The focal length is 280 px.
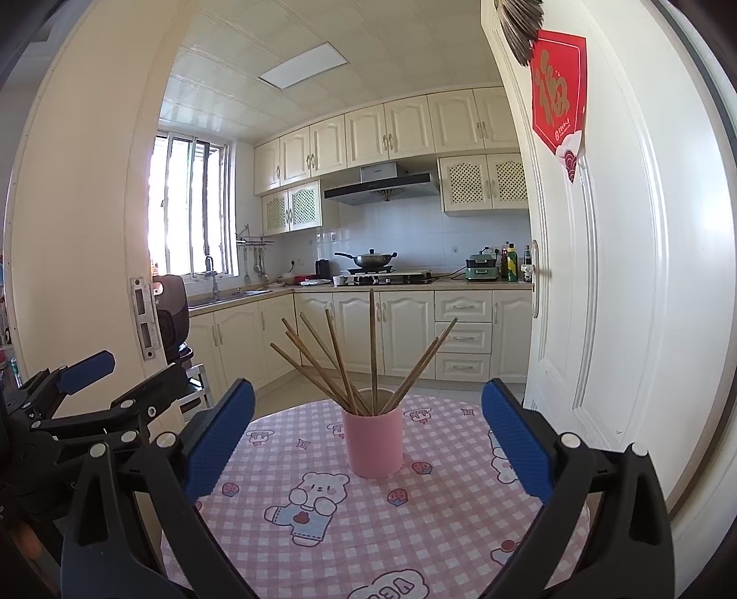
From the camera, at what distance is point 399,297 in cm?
201.6

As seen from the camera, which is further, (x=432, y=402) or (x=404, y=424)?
(x=432, y=402)

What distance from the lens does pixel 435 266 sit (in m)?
2.39

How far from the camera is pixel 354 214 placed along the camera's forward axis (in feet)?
8.64

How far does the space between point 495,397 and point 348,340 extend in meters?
2.18

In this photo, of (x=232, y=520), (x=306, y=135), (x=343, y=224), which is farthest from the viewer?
(x=343, y=224)

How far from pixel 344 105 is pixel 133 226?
227.5cm

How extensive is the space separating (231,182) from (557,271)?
2.74 metres

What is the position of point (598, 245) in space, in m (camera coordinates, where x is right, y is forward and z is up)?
(0.435, 0.398, 0.102)

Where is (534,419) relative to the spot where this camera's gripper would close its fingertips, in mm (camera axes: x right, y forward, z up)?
(58, -48, -6)

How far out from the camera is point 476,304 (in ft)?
5.90

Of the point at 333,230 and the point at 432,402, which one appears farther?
the point at 333,230

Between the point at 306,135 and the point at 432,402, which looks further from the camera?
the point at 306,135

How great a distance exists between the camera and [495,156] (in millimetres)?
1779

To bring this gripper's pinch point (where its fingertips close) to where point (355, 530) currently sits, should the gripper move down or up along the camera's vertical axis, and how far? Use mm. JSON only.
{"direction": "down", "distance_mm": 223}

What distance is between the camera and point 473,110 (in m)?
1.68

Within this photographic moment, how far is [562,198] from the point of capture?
0.53 metres

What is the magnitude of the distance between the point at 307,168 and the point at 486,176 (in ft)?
5.00

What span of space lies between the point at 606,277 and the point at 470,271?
1.58 m

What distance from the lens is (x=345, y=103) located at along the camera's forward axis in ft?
6.48

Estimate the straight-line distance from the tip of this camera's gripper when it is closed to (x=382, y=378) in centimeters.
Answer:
212.5

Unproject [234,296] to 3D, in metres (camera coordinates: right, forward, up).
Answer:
(-1.164, 2.307, 0.033)

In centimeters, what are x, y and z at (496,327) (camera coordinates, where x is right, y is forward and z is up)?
(86.2, 175.6, -18.3)

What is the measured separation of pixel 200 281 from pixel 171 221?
1.893 feet

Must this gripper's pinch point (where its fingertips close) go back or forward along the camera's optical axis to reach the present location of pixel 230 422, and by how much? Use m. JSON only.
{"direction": "back", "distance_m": 0.039}

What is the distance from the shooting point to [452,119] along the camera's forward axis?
1.76 meters

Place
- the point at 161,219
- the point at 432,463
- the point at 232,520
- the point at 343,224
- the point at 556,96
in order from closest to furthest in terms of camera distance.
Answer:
the point at 232,520 → the point at 432,463 → the point at 556,96 → the point at 161,219 → the point at 343,224
